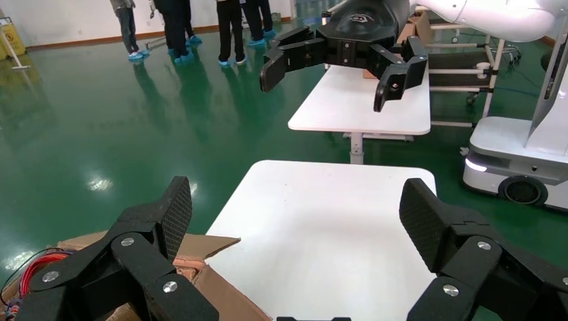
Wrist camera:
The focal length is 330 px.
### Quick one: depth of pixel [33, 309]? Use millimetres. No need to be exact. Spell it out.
seventy-nine millimetres

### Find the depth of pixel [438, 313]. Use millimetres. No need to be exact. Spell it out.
seventy-seven millimetres

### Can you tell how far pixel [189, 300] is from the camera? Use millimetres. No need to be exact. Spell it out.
eighty-two millimetres

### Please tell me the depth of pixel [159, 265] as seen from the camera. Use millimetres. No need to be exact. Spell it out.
ninety-four millimetres

